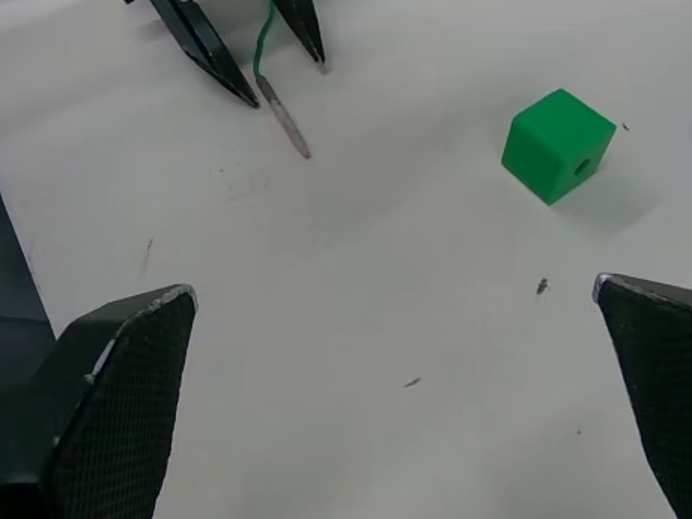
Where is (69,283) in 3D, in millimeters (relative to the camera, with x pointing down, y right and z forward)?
(9, -108, 227)

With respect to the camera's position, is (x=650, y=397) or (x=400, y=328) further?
(x=400, y=328)

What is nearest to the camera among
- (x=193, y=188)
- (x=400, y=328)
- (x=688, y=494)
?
(x=688, y=494)

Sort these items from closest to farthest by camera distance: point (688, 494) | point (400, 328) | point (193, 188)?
point (688, 494) → point (400, 328) → point (193, 188)

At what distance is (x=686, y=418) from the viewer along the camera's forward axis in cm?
7.8

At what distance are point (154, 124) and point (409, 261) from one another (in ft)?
0.449

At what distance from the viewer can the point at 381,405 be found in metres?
0.198

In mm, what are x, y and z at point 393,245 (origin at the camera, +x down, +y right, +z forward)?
(-5, 18, 232)

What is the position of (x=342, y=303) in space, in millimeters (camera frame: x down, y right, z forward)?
(16, -2, 220)

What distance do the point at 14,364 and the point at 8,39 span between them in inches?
8.28

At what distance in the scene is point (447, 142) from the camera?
261 mm

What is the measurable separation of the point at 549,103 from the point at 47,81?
0.784 ft

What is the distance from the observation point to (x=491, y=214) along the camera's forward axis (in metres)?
0.241

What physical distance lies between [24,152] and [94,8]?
0.353 feet

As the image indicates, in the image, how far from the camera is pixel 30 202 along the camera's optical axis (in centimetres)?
24.9

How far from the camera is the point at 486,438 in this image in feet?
0.599

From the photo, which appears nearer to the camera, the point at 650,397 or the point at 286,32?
the point at 650,397

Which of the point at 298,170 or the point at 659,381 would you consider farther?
the point at 298,170

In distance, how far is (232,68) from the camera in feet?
0.878

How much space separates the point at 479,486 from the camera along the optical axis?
17.1 centimetres

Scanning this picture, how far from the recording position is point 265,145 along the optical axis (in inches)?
10.33

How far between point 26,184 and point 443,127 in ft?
0.612

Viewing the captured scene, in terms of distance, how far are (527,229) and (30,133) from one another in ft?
0.747
